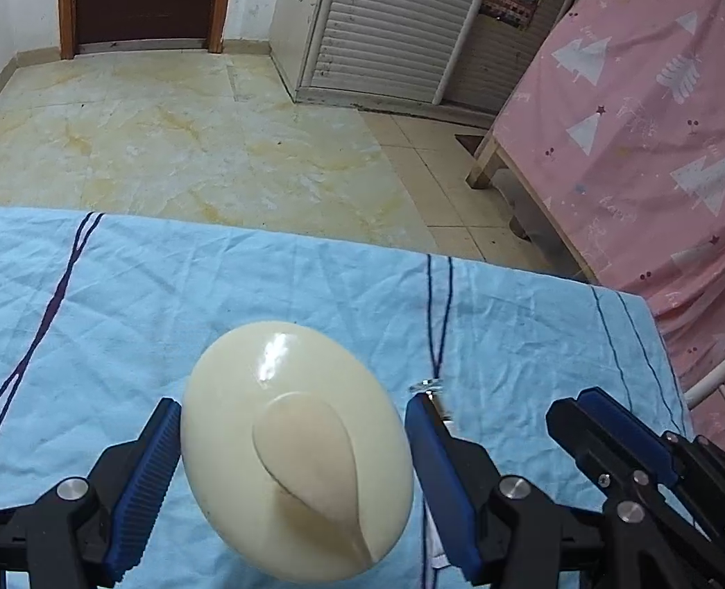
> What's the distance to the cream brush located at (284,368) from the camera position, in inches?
4.4 inches.
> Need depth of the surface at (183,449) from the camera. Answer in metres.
0.106 metres.
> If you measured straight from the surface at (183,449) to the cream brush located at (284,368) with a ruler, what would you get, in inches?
1.5 inches.
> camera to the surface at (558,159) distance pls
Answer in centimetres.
138.1 centimetres.
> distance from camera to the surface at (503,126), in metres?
1.568 metres.
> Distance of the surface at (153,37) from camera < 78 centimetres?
No.
